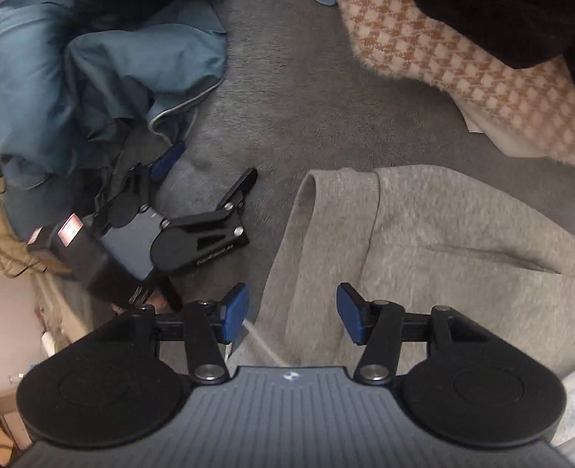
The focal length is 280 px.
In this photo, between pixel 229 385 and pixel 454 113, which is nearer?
pixel 229 385

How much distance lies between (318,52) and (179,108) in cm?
13.4

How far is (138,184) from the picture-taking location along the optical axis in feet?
0.777

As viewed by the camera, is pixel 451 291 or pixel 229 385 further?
pixel 451 291

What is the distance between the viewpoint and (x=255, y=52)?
210 millimetres

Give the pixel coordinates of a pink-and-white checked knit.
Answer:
[474,59]

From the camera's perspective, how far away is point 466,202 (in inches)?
5.89

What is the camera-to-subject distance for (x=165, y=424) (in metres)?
0.041

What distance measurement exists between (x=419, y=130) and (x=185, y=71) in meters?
0.213

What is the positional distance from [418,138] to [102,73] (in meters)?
0.288

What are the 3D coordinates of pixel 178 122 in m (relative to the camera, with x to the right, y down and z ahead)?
(-0.106, -0.108, 0.244)

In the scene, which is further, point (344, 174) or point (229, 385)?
point (344, 174)

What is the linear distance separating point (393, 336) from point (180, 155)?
0.241 m

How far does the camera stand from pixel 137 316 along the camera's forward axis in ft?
0.257

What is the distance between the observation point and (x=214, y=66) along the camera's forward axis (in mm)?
228

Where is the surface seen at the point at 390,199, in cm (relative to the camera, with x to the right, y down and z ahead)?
(6.7, -2.2, 17.2)

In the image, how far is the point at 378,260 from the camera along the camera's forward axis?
0.175m

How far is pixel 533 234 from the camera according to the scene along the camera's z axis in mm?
124
